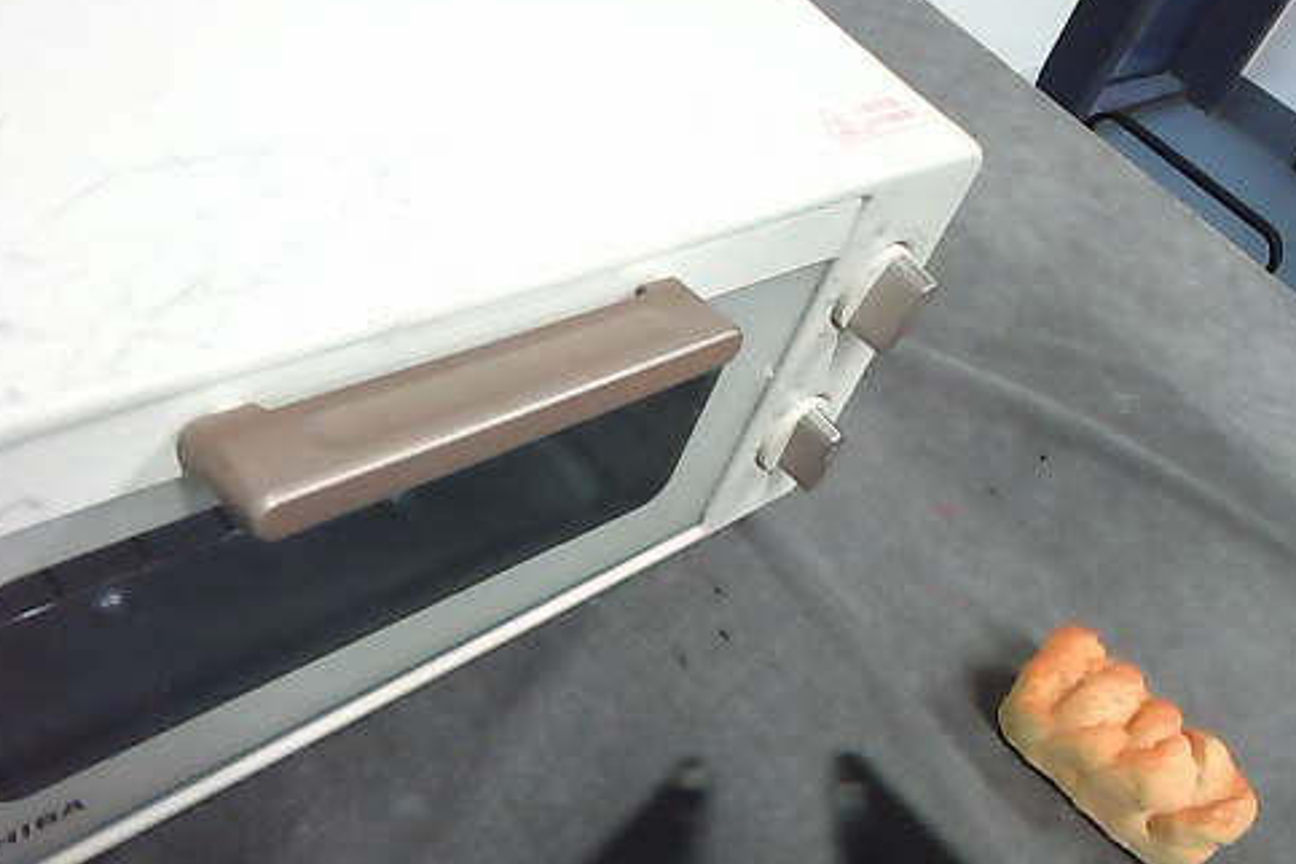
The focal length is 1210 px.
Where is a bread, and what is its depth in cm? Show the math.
Pixel: (1128, 749)
Edge pixels: (1081, 811), (1173, 705)
Size in pixels = √((1173 − 1081)² + (811 − 705)²) = 140 px
Physical size ≈ 5.6 cm
Distance from the camera = focal length × physical size / size in pixels = 1210 × 5.6 / 140 = 48.4 cm
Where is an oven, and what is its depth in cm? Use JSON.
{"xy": [301, 97], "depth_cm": 29.2}
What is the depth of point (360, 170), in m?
0.28
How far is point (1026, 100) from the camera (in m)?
0.99
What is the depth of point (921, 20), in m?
1.02
